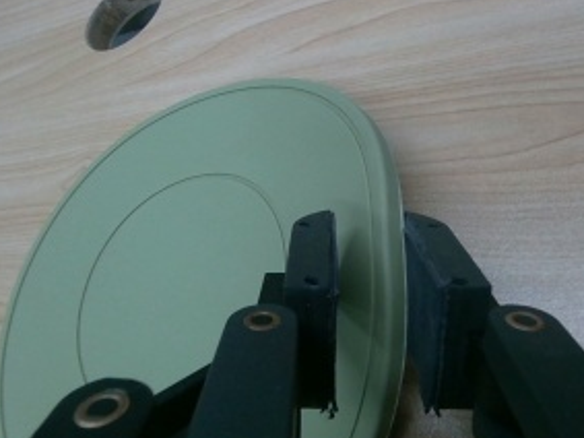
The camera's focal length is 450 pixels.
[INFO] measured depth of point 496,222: 0.118 m.
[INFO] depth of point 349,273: 0.097 m.
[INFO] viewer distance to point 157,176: 0.171 m.
